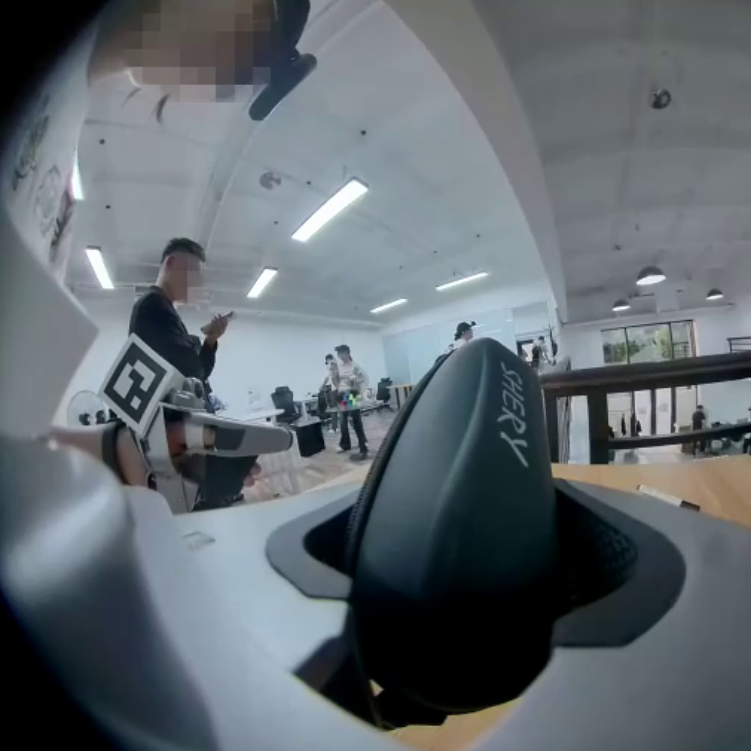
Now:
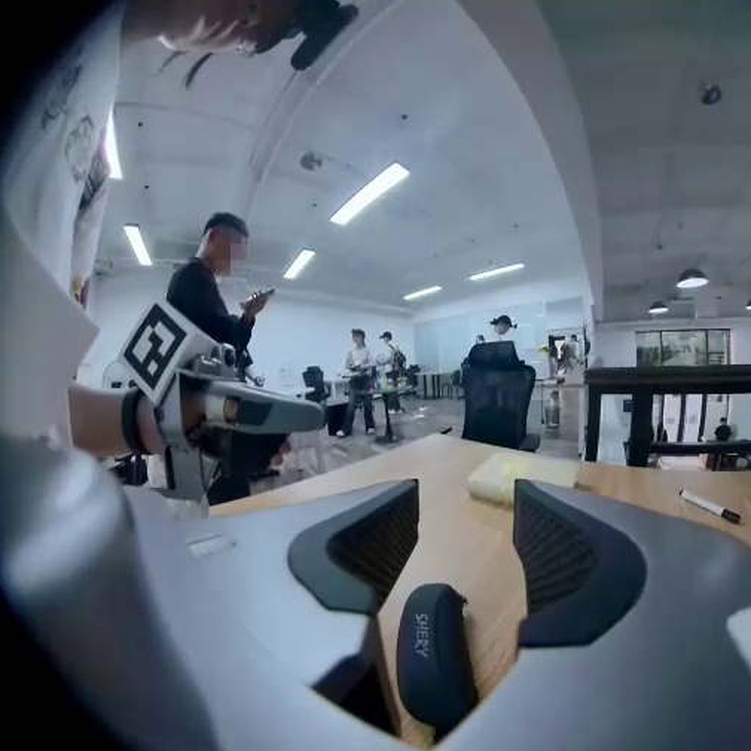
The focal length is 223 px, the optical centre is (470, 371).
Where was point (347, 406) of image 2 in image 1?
[320, 426]
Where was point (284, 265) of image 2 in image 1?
[247, 284]
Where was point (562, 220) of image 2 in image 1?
[523, 228]
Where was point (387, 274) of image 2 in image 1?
[352, 289]
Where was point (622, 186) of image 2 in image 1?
[578, 192]
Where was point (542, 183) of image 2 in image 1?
[500, 193]
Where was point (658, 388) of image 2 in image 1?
[609, 388]
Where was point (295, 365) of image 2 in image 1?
[262, 386]
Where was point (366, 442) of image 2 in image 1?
[340, 461]
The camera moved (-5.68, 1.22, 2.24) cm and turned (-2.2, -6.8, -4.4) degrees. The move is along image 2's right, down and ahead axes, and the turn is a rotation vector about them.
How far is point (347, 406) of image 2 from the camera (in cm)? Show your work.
Same point in image 1: (320, 426)
Lens distortion: too large to triangulate
Estimated depth ≈ 335.9 cm
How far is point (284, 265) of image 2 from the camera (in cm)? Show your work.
Same point in image 1: (247, 284)
Lens distortion: too large to triangulate
Estimated depth ≈ 389.0 cm
